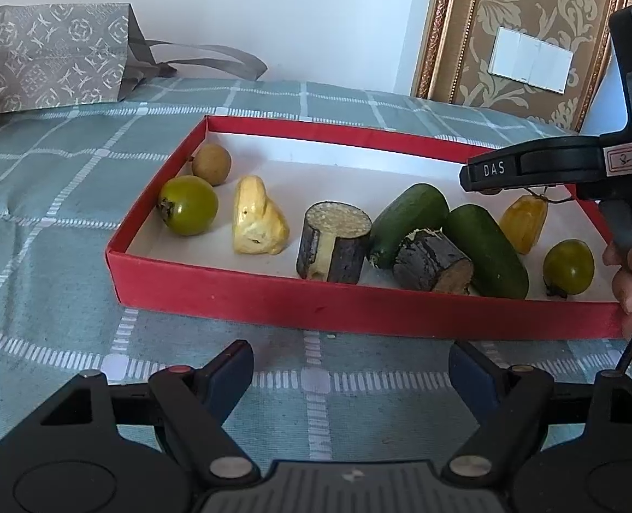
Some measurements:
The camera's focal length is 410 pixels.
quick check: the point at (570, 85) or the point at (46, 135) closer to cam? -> The point at (46, 135)
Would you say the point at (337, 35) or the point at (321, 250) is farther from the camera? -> The point at (337, 35)
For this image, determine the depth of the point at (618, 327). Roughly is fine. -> 7 inches
